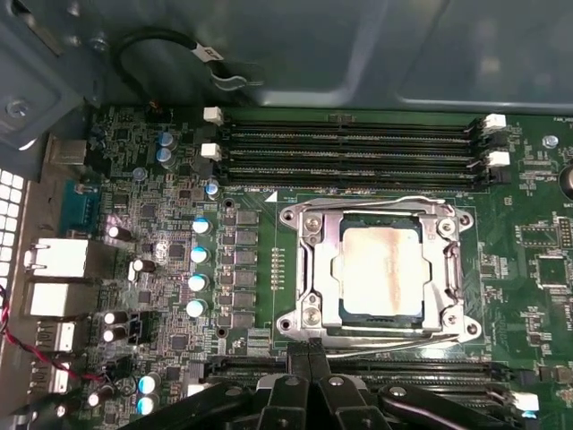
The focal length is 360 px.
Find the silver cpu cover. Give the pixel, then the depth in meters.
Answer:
(315, 261), 0.180 meters

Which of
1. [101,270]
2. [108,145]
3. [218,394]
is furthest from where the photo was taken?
[108,145]

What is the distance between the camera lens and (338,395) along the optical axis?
10.2 centimetres

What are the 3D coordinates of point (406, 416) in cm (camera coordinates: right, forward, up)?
(3.5, 10.2, -5.7)

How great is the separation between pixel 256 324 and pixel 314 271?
40mm

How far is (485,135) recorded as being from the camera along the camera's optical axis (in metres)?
0.18

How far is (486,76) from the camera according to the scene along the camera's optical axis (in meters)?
0.17

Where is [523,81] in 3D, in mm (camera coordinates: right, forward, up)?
(119, 175, 68)

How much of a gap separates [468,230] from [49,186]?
0.697 ft

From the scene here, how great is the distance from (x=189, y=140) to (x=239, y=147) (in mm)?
30

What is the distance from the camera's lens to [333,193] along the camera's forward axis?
19.1cm

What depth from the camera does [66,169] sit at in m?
0.17

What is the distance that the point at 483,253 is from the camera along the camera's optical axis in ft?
0.61

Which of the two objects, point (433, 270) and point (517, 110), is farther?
point (517, 110)

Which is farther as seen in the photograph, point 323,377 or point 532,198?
point 532,198

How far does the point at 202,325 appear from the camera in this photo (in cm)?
17.9

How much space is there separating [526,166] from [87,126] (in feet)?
0.80

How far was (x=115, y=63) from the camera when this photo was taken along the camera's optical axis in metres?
0.15
